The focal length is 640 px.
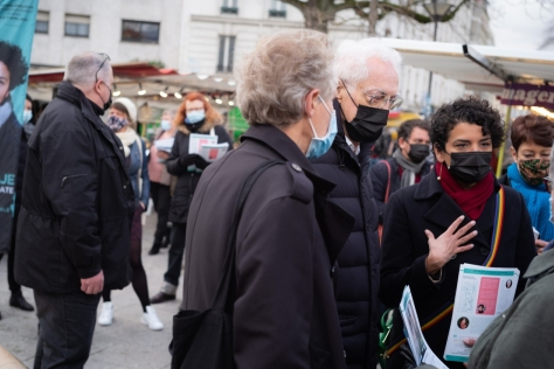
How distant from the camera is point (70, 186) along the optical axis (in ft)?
10.6

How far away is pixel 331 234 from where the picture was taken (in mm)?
1913

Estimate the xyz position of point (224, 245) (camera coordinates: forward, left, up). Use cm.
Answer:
(179, 15, -17)

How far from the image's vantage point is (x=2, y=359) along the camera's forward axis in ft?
9.74

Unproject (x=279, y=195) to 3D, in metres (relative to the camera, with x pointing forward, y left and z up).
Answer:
(1.70, -0.01, -0.03)

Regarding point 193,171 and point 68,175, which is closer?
point 68,175

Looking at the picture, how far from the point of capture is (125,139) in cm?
616

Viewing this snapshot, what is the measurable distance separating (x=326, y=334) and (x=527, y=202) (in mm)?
2405

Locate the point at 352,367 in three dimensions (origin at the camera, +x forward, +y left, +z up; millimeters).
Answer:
(2527, -295, -718)

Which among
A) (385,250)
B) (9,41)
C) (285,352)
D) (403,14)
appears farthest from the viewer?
(403,14)

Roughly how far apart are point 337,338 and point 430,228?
4.10 ft

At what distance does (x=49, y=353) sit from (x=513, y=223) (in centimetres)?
241

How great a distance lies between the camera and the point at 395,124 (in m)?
23.0

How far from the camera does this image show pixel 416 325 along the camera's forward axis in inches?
93.9

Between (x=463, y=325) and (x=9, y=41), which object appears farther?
(x=9, y=41)

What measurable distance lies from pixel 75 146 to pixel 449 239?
1.90 meters

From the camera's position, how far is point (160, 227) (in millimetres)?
8686

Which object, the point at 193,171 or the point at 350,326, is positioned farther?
the point at 193,171

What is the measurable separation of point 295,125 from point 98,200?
1.82 meters

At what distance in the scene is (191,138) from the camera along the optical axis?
6602 mm

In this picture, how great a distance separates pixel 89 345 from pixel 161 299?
3.20 m

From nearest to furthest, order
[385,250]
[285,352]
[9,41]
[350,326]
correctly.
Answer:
[285,352]
[350,326]
[385,250]
[9,41]

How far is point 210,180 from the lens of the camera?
1958 mm
